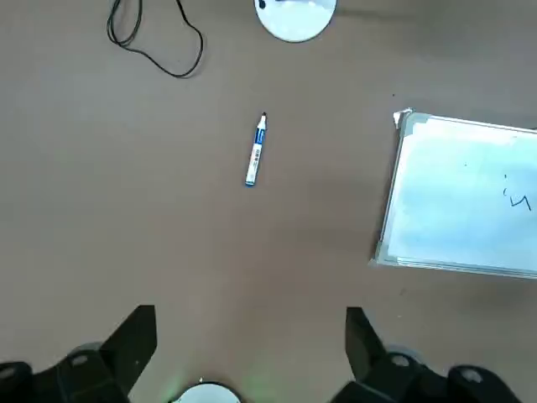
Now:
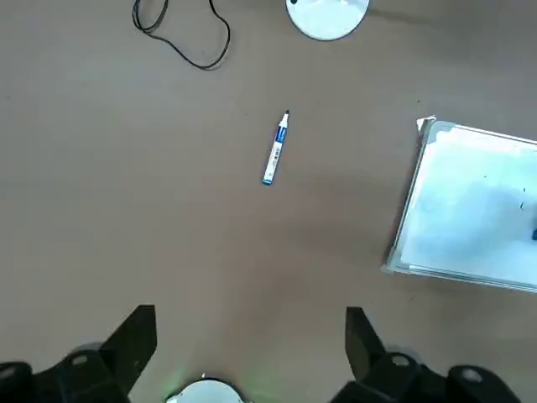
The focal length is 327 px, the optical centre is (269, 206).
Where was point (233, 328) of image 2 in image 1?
[227, 331]
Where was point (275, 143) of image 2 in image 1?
[255, 145]
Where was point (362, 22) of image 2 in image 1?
[330, 22]
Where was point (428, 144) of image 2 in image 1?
[405, 137]
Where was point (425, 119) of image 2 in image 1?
[402, 112]
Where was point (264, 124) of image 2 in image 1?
[242, 128]
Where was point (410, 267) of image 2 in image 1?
[398, 259]
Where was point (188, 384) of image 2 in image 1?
[186, 389]
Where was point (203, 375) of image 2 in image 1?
[201, 379]
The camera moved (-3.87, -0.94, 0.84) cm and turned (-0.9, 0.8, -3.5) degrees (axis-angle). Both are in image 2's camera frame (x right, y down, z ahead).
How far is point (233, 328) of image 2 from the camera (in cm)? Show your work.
Same point in image 1: (227, 331)
Lens distortion: small
With the camera's turn undone = (227, 331) rotated by (0.9, -0.8, 3.5) degrees = (215, 322)
Parallax in x = 215 - 233 = -18 px
Pixels from centre = 215 - 269 = -54 px
Depth = (focal length × move right - pixels from centre × move ahead) / parallax = (327 × (-3.87) - (-54) × 0.84) / (-18) = (-1265.49 - (-45.36)) / (-18) = -1220.13 / (-18) = 67.8 cm
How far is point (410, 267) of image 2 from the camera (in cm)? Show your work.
Same point in image 1: (398, 259)
Lens distortion: small
With the camera's turn undone = (398, 259) rotated by (0.9, -0.8, 3.5) degrees = (389, 261)
Parallax in x = 389 - 410 = -21 px
Pixels from centre = 389 - 269 = 120 px
Depth = (focal length × move right - pixels from centre × move ahead) / parallax = (327 × (-3.87) - 120 × 0.84) / (-21) = (-1265.49 - 100.8) / (-21) = -1366.29 / (-21) = 65.1 cm
